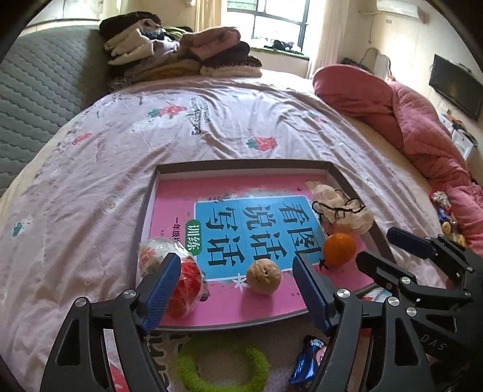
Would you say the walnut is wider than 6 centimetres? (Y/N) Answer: N
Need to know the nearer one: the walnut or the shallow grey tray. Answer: The walnut
